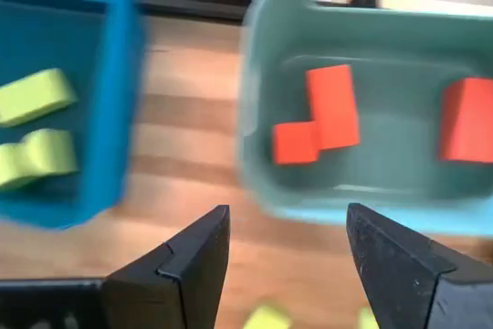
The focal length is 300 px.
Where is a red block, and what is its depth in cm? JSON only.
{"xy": [296, 151], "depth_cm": 22.2}
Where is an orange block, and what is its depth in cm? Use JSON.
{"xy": [474, 97], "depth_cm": 22.4}
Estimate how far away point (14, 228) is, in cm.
26.5
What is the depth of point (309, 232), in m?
0.259
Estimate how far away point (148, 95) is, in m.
0.264
